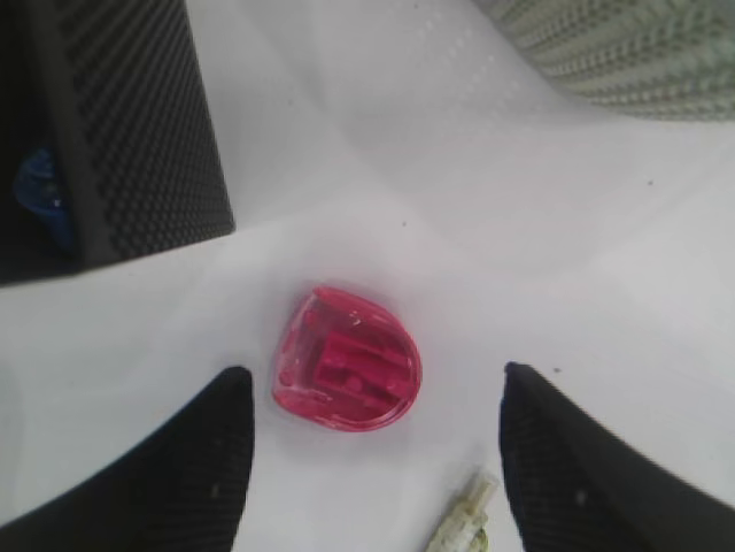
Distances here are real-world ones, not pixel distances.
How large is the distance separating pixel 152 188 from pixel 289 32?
0.299 feet

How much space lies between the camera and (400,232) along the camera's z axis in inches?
6.79

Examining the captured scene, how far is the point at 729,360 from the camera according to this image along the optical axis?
0.617 ft

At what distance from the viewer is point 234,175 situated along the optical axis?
0.543 ft

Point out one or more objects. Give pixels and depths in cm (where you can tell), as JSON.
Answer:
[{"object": "sharpener", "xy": [346, 375], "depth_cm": 15.7}, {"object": "black mesh pen holder", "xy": [128, 128]}]

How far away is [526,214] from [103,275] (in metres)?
0.128

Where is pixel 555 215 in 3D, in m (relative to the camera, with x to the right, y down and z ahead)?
(0.059, -0.013, 0.177)

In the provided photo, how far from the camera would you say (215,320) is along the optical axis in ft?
0.555

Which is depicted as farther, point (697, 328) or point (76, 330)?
point (697, 328)

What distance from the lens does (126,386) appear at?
168 millimetres

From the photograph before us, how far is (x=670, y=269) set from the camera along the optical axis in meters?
0.183

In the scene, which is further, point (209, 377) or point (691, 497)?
point (209, 377)

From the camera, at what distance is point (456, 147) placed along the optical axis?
0.564 ft

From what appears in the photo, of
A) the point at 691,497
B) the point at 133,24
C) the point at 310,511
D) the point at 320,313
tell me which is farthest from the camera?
the point at 310,511

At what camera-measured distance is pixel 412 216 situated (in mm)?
172

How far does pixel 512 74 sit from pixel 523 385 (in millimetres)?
104

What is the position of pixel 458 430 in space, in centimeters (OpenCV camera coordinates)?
(2.9, 5.5, 18.0)

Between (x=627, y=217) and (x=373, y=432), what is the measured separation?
0.343 ft
